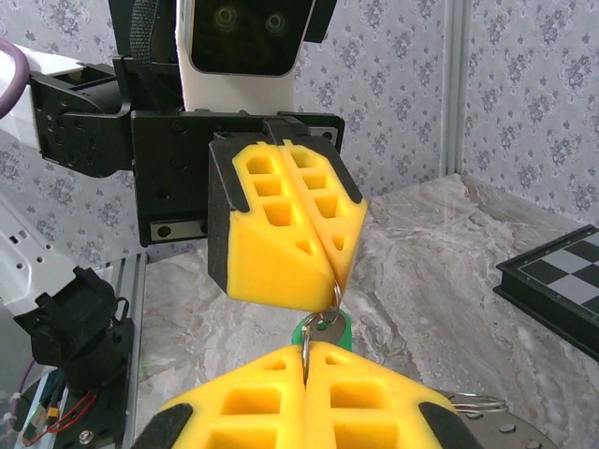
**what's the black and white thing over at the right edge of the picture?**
it looks like a checkered board, like a chessboard, with a black border.

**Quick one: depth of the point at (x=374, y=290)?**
53.7 cm

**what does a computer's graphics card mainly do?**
it handles drawing images and video so they can be shown on a screen.

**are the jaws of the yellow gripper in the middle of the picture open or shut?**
shut, or nearly so

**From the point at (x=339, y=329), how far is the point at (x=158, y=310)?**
52.0 cm

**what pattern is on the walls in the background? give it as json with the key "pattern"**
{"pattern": "floral"}

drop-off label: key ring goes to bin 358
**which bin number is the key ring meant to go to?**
bin 358

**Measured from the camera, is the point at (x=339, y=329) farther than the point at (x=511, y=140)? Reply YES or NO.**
NO

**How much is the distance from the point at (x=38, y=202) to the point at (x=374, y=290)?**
59.5 cm

